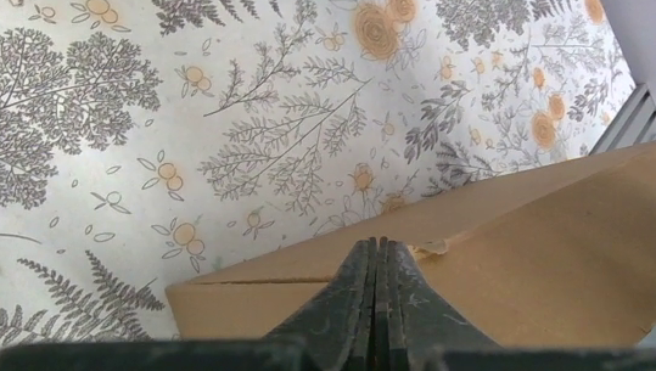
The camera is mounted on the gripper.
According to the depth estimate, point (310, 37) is 37 centimetres from the camera.
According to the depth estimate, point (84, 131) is 29 centimetres from the camera.
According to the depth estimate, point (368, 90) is 39 centimetres from the camera.
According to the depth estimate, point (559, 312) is 16 centimetres from the camera.
